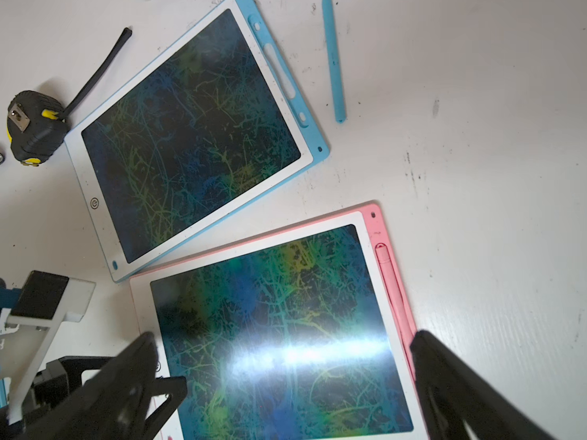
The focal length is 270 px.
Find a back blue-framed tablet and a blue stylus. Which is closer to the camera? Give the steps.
Back blue-framed tablet: pixel (205, 131), depth ≈ 27.8 cm
Blue stylus: pixel (340, 108), depth ≈ 23.9 cm
Compare the depths: 23.9 < 27.8
Closer: blue stylus
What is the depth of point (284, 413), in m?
0.249
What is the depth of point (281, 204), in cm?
25.5
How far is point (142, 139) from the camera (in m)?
0.300
